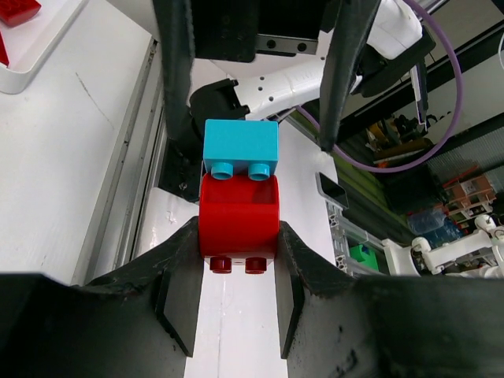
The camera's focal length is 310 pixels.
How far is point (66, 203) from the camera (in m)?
0.373
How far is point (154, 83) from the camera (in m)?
0.593
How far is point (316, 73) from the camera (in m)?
0.473
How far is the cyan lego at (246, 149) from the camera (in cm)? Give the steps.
Physical size ≈ 3.2 cm
Opposite edges: (203, 149), (278, 150)
Size in the image = sqrt((278 - 203)^2 + (150 - 149)^2) = 75 px
Depth = focal length * physical size / size in the image = 310 * 3.2 / 75 = 13.2 cm
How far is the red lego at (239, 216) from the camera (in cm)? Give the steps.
Physical size ≈ 4.1 cm
Opposite edges: (238, 263), (240, 175)
Size in the image = sqrt((240 - 238)^2 + (263 - 175)^2) = 88 px
Depth = focal length * physical size / size in the image = 310 * 4.1 / 88 = 14.4 cm
